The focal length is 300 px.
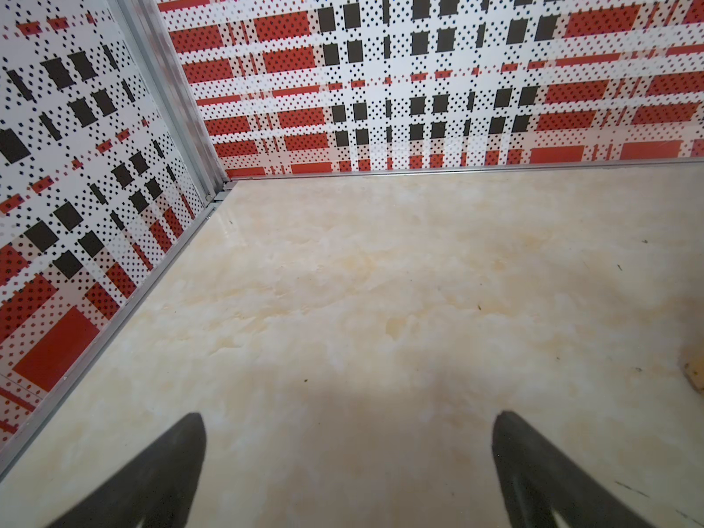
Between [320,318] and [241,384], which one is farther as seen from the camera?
[320,318]

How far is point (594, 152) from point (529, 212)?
202mm

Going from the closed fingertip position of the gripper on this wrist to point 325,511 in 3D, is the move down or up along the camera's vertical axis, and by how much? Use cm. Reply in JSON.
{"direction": "down", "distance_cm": 7.4}

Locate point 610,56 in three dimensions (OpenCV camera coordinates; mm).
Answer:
(302, -227, 348)

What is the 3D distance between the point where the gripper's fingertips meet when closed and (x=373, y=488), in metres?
0.095

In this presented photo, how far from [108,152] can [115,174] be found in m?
0.024

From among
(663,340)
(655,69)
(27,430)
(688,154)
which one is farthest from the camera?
(688,154)

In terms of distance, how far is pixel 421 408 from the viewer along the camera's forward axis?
0.190 meters

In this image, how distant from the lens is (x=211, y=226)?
37.0 centimetres

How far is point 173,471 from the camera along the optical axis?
0.079 meters

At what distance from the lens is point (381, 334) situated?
0.232 m

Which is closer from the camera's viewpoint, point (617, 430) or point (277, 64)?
point (617, 430)

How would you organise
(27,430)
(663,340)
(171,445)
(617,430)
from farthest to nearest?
(27,430) > (663,340) > (617,430) > (171,445)

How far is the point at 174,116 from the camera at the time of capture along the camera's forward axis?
0.401 meters

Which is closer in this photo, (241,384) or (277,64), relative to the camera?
(241,384)

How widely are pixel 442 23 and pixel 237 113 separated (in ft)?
0.952

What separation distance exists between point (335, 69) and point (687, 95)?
433 mm

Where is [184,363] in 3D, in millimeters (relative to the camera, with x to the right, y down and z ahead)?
(-134, 74, 235)

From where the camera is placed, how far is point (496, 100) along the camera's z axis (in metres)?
0.391

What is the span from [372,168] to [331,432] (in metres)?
0.374

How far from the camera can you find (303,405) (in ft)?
0.656

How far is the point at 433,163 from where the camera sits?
1.488 feet

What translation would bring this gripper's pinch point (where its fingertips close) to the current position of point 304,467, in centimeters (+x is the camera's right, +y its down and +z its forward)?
(-2.7, 6.2, 7.9)

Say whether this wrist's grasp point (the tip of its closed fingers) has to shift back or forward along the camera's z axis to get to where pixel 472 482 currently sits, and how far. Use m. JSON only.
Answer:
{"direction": "forward", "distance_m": 0.065}

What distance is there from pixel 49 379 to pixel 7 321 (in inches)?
2.63

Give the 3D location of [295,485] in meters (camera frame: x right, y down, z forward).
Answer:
(-0.032, 0.117, 0.169)

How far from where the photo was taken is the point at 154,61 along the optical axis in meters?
0.364
